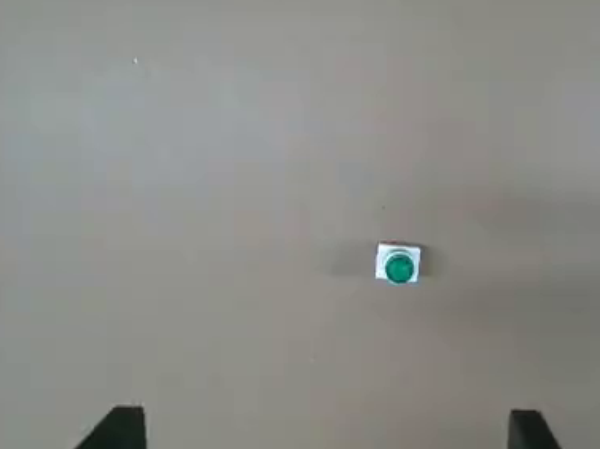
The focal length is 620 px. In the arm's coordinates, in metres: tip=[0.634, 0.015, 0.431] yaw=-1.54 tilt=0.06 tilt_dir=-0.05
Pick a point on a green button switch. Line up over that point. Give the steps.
Green button switch: pixel (398, 266)
Going straight down, the gripper lands at: (361, 243)
Offset right in the image ≈ 0.033 m
Offset up in the image ≈ -0.014 m
Image right, in the arm's axes = (cos(yaw), sin(yaw)) = (cos(-1.54), sin(-1.54)) = (0.031, -1.000)
Image up, in the arm's axes = (-sin(yaw), cos(yaw)) = (1.000, 0.031)
Move = offset right × image right + offset up × image up = 0.033 × (0.031, -1.000) + (-0.014) × (1.000, 0.031) = (-0.013, -0.033) m
New position = tip + move = (0.634, 0.015) + (-0.013, -0.033) = (0.621, -0.018) m
Distance to move = √((-0.013)² + (-0.033)²) = 0.035 m
Lined up before moving (within 0.02 m)? 0.035 ≥ 0.02, so no
